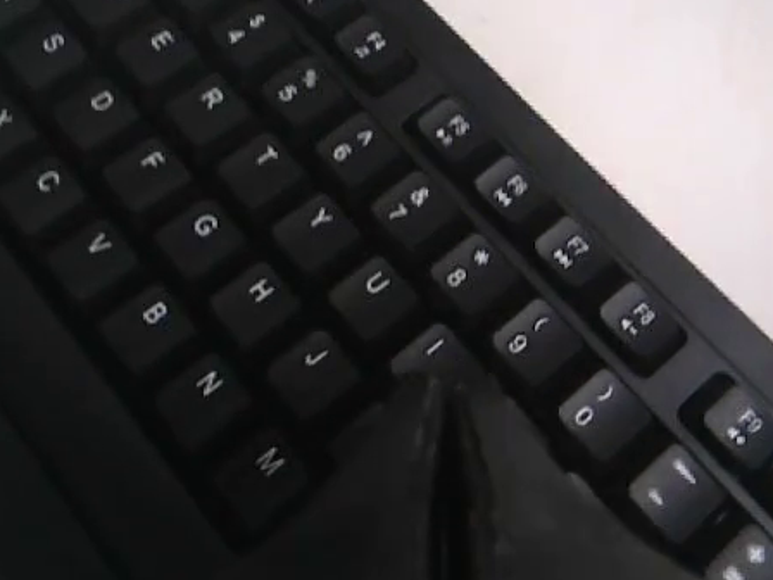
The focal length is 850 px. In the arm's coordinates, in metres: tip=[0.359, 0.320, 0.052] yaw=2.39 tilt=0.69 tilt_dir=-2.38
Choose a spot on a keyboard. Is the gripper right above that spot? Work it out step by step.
Keyboard: at (209, 190)
Spot straight below the gripper: (425, 491)
Gap right in the image ≈ -0.046 m
Gap up in the image ≈ 0.061 m
Image right, in the arm's axes = (cos(yaw), sin(yaw)) = (cos(2.39), sin(2.39)) = (-0.731, 0.683)
Image up, in the arm's axes = (-sin(yaw), cos(yaw)) = (-0.683, -0.731)
Move = gap right × image right + gap up × image up = -0.046 × (-0.731, 0.683) + 0.061 × (-0.683, -0.731) = (-0.008, -0.076) m
Goal = tip + move = (0.359, 0.320) + (-0.008, -0.076) = (0.351, 0.244) m
Length of the move = √((-0.008)² + (-0.076)²) = 0.076 m
Lined up (within 0.02 m)? 0.076 ≥ 0.02, so no
